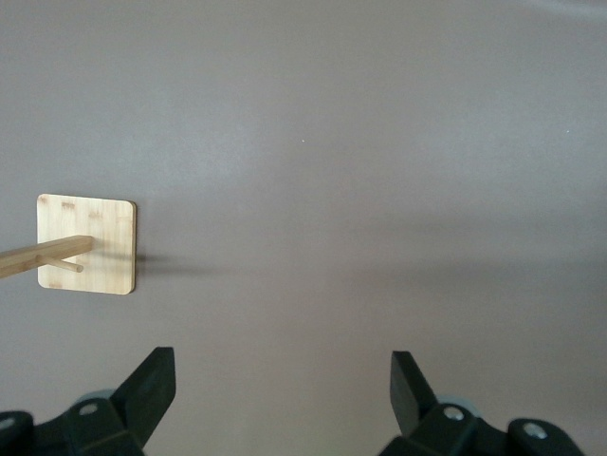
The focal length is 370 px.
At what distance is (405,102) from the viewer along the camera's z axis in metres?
0.589

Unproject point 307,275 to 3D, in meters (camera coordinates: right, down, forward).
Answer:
(0.002, 0.072, 0.622)

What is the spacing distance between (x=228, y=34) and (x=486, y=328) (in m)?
0.647

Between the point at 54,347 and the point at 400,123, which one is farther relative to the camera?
the point at 54,347

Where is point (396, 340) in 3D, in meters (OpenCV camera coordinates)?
(0.156, 0.187, 0.633)

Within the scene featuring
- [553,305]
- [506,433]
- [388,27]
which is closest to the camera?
[506,433]

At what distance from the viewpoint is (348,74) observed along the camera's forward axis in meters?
0.584

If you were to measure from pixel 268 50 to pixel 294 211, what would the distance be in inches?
10.15

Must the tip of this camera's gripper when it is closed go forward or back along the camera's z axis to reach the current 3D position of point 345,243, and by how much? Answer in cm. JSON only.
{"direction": "forward", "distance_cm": 45.1}

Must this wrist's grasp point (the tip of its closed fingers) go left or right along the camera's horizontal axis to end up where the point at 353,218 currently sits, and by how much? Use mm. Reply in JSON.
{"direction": "right", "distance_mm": 88}

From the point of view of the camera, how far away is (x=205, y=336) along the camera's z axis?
25.00 inches

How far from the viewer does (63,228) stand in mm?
610

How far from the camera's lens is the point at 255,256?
24.36 inches

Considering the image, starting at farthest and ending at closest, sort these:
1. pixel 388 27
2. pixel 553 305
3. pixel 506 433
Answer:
pixel 553 305 > pixel 388 27 > pixel 506 433

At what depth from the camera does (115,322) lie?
0.633 metres

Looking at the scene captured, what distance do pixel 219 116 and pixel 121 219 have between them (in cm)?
23.6

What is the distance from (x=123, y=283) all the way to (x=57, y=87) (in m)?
0.334

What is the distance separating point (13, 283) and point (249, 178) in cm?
44.7

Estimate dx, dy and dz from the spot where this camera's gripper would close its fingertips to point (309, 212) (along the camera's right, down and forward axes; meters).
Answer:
(0.016, -0.095, 0.446)

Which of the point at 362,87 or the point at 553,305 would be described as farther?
the point at 553,305

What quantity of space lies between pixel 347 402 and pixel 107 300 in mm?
453

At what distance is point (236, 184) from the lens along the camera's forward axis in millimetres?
605

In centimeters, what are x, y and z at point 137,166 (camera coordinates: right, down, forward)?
(-27.7, -10.7, 60.2)

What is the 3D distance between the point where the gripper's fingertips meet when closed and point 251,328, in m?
0.487

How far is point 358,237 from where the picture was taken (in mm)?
614

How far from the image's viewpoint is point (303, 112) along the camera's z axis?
59.1 cm

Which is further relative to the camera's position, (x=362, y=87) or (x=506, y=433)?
(x=362, y=87)
